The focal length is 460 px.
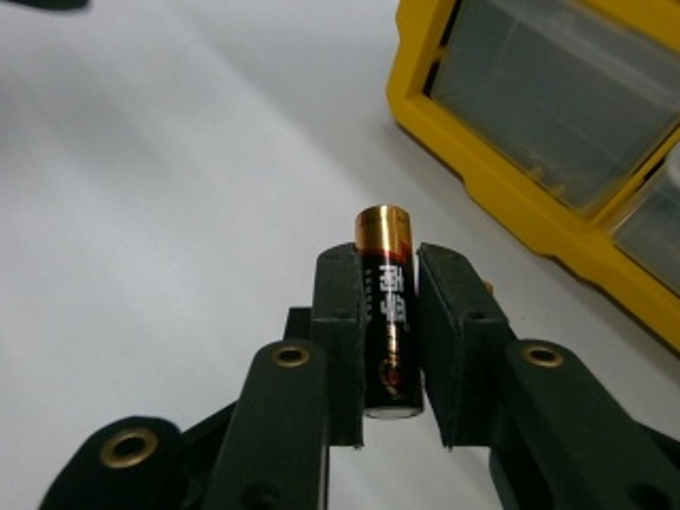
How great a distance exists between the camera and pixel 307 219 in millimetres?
230

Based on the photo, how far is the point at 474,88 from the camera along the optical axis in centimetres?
24.6

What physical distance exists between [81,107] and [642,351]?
31.3cm

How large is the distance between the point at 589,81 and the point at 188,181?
0.193 meters

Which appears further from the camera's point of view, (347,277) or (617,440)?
(347,277)

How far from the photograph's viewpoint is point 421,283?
0.311 feet

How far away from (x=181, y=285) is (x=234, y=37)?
0.674 feet

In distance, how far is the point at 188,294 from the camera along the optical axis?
7.64 inches

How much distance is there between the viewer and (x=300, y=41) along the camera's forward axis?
332 mm

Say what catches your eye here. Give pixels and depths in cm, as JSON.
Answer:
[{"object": "battery", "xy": [387, 309], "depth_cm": 9.3}]

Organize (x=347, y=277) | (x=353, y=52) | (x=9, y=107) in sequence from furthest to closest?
(x=353, y=52)
(x=9, y=107)
(x=347, y=277)

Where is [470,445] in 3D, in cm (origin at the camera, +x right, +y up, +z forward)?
(2.2, -3.2, 7.8)

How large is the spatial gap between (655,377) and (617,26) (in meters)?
0.153

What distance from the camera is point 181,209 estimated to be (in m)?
0.221

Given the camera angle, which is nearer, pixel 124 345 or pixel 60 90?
pixel 124 345

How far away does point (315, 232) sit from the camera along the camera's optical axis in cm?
22.6

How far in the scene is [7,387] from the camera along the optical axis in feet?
0.525

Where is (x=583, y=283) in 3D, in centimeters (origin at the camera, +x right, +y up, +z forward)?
(12.6, -1.5, 23.5)
